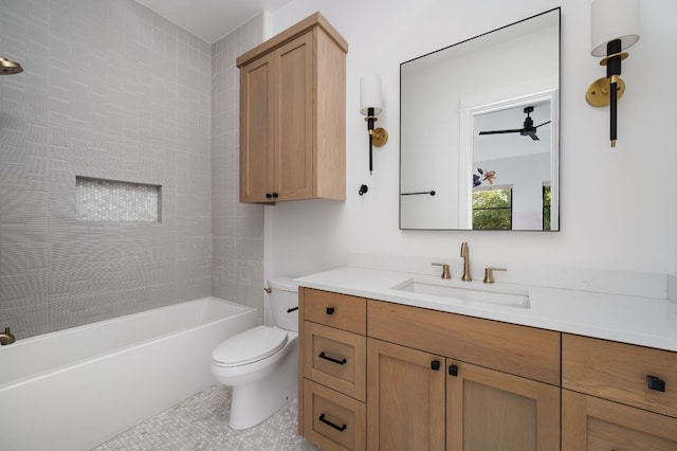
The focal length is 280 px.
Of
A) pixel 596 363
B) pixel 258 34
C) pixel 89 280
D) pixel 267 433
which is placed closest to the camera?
pixel 596 363

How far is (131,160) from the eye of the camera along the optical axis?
84.0 inches

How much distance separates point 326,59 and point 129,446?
7.74 feet

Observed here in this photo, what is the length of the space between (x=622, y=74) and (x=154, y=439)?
2716mm

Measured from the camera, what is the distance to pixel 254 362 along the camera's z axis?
1.48 m

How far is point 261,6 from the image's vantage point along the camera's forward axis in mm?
2189

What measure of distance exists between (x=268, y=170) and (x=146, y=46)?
156cm

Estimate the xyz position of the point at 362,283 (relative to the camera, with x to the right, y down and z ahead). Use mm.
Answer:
(110, 266, 1274)

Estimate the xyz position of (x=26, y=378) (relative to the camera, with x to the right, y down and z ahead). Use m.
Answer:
(-1.42, 0.70, 1.26)

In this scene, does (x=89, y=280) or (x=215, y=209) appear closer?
(x=89, y=280)

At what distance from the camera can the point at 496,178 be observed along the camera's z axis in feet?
4.36

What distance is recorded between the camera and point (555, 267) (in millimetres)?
1189

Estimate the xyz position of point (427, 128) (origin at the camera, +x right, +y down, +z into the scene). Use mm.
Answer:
(494, -535, 1527)

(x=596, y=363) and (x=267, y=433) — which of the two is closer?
(x=596, y=363)

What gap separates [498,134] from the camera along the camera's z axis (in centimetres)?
133

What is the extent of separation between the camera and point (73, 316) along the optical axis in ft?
6.04

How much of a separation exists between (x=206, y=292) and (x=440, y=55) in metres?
2.61

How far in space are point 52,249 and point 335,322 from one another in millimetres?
1906

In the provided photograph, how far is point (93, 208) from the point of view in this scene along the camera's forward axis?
6.48 ft

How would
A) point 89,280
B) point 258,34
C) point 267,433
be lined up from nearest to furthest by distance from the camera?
point 267,433, point 89,280, point 258,34

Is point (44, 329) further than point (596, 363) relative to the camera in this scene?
Yes

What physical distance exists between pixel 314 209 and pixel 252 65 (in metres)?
1.08

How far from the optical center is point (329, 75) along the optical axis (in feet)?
5.51
